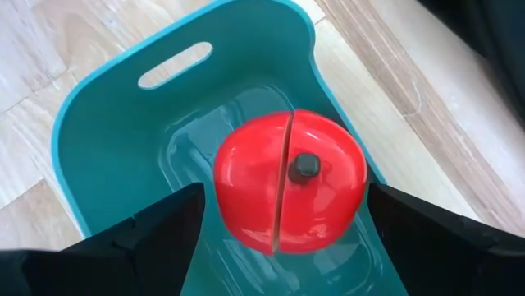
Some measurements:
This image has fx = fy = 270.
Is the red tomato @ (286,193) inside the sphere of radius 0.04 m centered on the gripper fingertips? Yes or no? yes
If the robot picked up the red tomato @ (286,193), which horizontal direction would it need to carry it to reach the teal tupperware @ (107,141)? left
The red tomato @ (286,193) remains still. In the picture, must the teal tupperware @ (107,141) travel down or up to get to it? down
